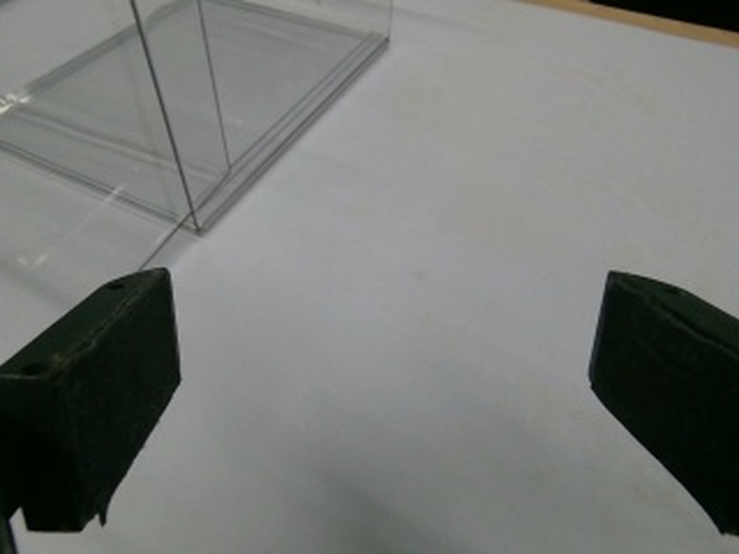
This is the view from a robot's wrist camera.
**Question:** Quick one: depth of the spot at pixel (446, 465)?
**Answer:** 154 mm

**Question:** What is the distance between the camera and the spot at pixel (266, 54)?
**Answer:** 291 mm

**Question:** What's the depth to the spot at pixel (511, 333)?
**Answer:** 185 mm

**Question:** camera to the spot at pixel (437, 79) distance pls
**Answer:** 289 mm

